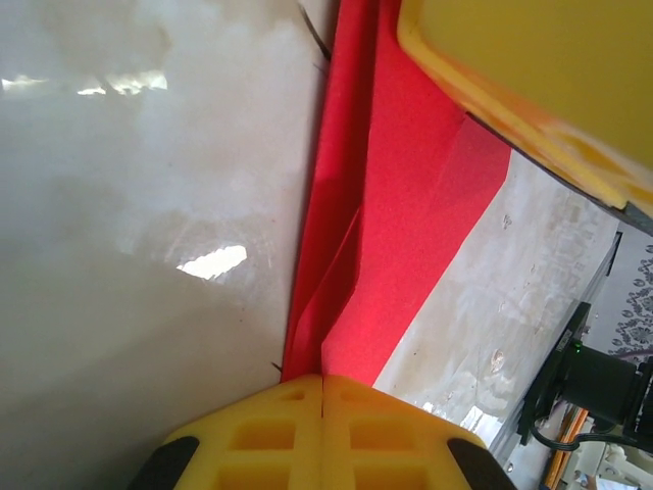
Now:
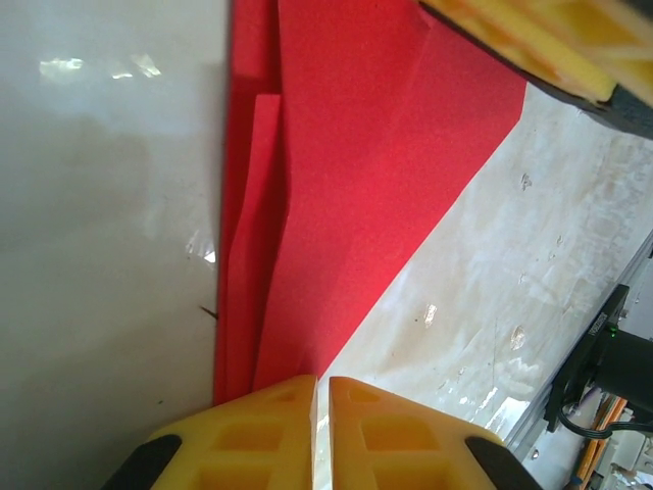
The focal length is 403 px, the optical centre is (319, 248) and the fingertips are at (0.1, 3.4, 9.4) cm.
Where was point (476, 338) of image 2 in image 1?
[463, 365]
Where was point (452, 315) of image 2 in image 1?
[444, 346]
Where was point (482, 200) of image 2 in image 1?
[472, 243]
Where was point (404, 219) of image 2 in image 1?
[420, 274]
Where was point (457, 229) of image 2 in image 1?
[452, 270]
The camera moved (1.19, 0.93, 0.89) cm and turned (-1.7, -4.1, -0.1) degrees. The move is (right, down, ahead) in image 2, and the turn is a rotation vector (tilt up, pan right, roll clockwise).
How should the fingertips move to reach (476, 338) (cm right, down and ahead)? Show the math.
Same point in image 1: (463, 365)
Lens distortion: small
With the camera's turn undone = (463, 365) rotated by (1.7, 4.1, 0.1) degrees = (495, 356)
Parallax in x = 495 - 476 = 19 px
Pixels from centre = 495 - 319 = 176 px
Depth = (focal length * move right - pixels from centre * move ahead) / parallax = (403 * 1.19 - 176 * 0.89) / 19 = (479.57 - 156.64) / 19 = 322.93 / 19 = 17.0 cm
Right of the camera = (x - centre x) * depth / focal length = (476 - 319) * 17.0 / 403 = 6.6 cm
Down from the camera = (y - centre y) * depth / focal length = (338 - 248) * 17.0 / 403 = 3.8 cm
From the fingertips = (right, down, depth) - fingertips = (6.6, 3.8, 17.0) - (0.1, 3.4, 9.4) = (6.5, 0.4, 7.6) cm
Between the fingers? no
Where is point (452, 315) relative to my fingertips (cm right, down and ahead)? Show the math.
Same point in image 1: (444, 346)
Lens distortion: small
With the camera's turn undone = (444, 346) rotated by (1.7, 4.1, 0.1) degrees = (475, 336)
Parallax in x = 475 - 452 = 23 px
Pixels from centre = 475 - 319 = 156 px
Depth = (focal length * move right - pixels from centre * move ahead) / parallax = (403 * 1.19 - 156 * 0.89) / 23 = (479.57 - 138.84) / 23 = 340.73 / 23 = 14.8 cm
Right of the camera = (x - centre x) * depth / focal length = (452 - 319) * 14.8 / 403 = 4.9 cm
Down from the camera = (y - centre y) * depth / focal length = (315 - 248) * 14.8 / 403 = 2.5 cm
From the fingertips = (right, down, depth) - fingertips = (4.9, 2.5, 14.8) - (0.1, 3.4, 9.4) = (4.8, -0.9, 5.4) cm
Between the fingers? no
